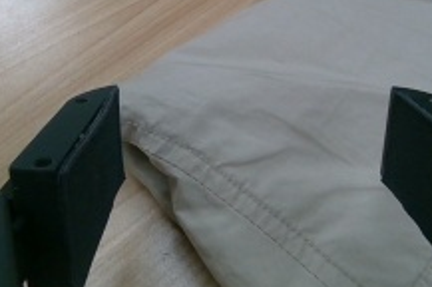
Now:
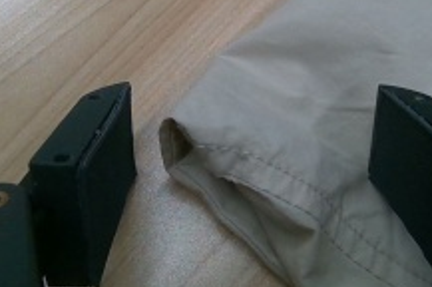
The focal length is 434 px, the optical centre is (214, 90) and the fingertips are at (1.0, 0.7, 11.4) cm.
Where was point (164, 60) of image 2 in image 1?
[118, 71]
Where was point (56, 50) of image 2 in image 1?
[43, 57]
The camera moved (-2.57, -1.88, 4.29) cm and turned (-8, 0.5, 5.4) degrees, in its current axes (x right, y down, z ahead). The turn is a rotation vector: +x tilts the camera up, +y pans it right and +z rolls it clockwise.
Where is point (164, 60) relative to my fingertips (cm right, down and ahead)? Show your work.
In image 1: (118, 71)
Lens distortion: small
Without the rotation = (118, 71) rotated by (8, -0.5, -5.4) degrees = (108, 19)
Shift in x = 108 - 164 = -56 px
Pixels from centre = 108 - 214 = -106 px
Depth = (focal length * move right - pixels from centre * move ahead) / shift = (434 * (-2.57) - (-106) * 4.29) / (-56) = (-1115.38 - (-454.74)) / (-56) = -660.64 / (-56) = 11.8 cm
Right of the camera = (x - centre x) * depth / focal length = (164 - 214) * 11.8 / 434 = -1.4 cm
Down from the camera = (y - centre y) * depth / focal length = (60 - 90) * 11.8 / 434 = -0.8 cm
Offset = (right, down, depth) - fingertips = (-1.4, -0.8, 11.8) - (1.0, 0.7, 11.4) = (-2.4, -1.5, 0.4) cm
Between the fingers? maybe
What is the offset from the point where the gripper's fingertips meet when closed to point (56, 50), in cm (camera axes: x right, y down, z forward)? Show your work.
In image 1: (43, 57)
Lens distortion: small
Without the rotation = (43, 57) rotated by (8, -0.5, -5.4) degrees = (30, 12)
Shift in y = 12 - 50 = -38 px
Pixels from centre = 12 - 90 = -78 px
Depth = (focal length * move down - pixels from centre * move ahead) / shift = (434 * (-1.88) - (-78) * 4.29) / (-38) = (-815.92 - (-334.62)) / (-38) = -481.3 / (-38) = 12.7 cm
Right of the camera = (x - centre x) * depth / focal length = (56 - 214) * 12.7 / 434 = -4.6 cm
Down from the camera = (y - centre y) * depth / focal length = (50 - 90) * 12.7 / 434 = -1.2 cm
Offset = (right, down, depth) - fingertips = (-4.6, -1.2, 12.7) - (1.0, 0.7, 11.4) = (-5.6, -1.9, 1.3) cm
Between the fingers? no
